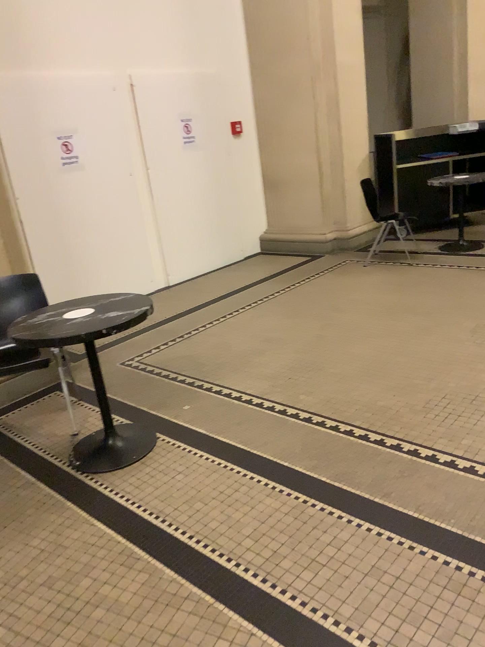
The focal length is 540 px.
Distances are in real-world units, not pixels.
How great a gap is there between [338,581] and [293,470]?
2.11 feet

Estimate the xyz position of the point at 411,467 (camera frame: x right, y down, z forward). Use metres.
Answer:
(0.71, 0.63, 2.22)

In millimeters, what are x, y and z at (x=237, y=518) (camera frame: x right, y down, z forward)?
(-15, 778, 2068)

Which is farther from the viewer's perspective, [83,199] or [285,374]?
[83,199]

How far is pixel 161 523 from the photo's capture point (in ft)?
6.88

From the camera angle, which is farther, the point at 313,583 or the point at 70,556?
the point at 70,556

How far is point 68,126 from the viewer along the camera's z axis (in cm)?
474

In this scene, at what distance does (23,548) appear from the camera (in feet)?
6.77

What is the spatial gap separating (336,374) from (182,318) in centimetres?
176

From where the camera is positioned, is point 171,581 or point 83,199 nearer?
point 171,581

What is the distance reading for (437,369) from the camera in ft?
9.91

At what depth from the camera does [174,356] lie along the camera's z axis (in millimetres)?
3746

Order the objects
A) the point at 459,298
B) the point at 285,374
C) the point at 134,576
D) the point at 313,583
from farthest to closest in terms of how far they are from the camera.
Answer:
the point at 459,298 > the point at 285,374 > the point at 134,576 > the point at 313,583

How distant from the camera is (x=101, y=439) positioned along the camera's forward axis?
9.06ft

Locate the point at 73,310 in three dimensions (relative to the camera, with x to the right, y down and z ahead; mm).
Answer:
(-808, -27, 2578)

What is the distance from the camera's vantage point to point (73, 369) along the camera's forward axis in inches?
142

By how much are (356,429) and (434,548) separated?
817 mm

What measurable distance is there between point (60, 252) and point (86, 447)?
253 cm

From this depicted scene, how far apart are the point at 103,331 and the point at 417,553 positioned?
147 centimetres

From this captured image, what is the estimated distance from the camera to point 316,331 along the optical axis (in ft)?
12.7

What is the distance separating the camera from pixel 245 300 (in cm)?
479

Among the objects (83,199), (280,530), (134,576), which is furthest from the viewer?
(83,199)

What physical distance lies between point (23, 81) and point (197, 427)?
338 centimetres
